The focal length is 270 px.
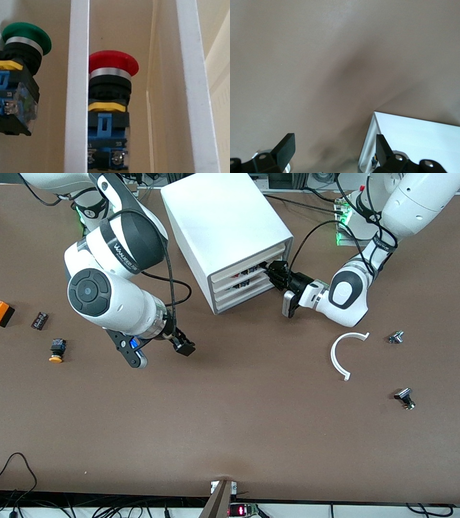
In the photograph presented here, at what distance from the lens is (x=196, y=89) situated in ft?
0.48

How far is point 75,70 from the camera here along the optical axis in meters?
0.15

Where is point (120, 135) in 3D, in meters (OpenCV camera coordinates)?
(0.003, 0.028, 0.156)

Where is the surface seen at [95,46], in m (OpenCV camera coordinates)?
(-0.022, -0.044, 0.300)

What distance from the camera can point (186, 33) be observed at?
0.521 ft

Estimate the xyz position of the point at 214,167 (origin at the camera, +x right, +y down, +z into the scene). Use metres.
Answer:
(0.047, 0.039, 0.130)

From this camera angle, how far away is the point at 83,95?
0.486ft

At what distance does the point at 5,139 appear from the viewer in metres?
0.20

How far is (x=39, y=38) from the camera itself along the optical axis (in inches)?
7.82

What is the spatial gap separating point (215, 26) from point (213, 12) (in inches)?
1.00

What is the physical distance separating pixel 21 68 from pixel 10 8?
6.6 cm

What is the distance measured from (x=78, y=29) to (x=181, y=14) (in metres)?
0.06

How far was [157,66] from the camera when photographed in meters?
0.31

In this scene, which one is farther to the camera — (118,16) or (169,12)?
(118,16)

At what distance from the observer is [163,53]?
9.34 inches

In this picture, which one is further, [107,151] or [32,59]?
[32,59]

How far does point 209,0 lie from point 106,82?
0.15 metres

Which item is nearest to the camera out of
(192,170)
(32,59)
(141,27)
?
(192,170)

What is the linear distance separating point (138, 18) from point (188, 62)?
0.453 ft

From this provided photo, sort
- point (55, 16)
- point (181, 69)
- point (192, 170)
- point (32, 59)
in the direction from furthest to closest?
point (55, 16) → point (32, 59) → point (181, 69) → point (192, 170)

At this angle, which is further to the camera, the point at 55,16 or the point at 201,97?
the point at 55,16

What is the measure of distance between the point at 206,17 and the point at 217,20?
0.01 m

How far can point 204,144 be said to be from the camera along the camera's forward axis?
0.13 m
